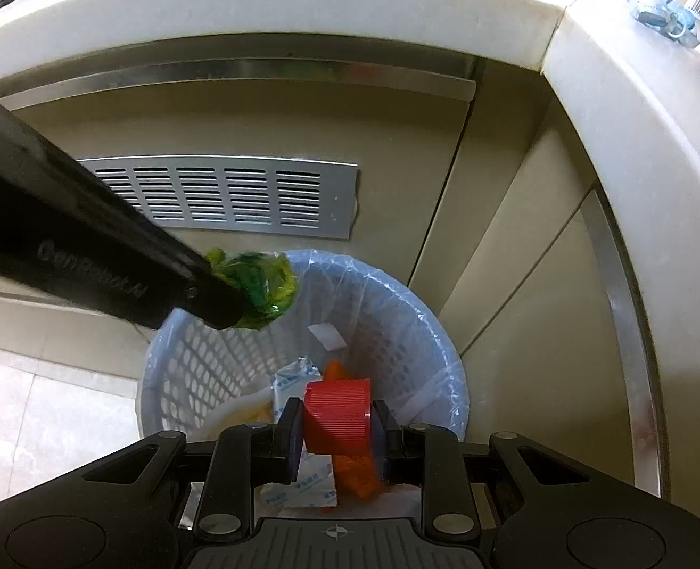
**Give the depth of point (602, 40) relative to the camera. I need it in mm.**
Roughly 102 mm.

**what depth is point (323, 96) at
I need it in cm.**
Maybe 21.0 cm.

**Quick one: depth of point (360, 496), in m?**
0.294 m.

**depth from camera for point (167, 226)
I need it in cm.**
Depth: 31.8 cm.

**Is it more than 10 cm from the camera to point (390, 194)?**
yes

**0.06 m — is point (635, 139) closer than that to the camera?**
no

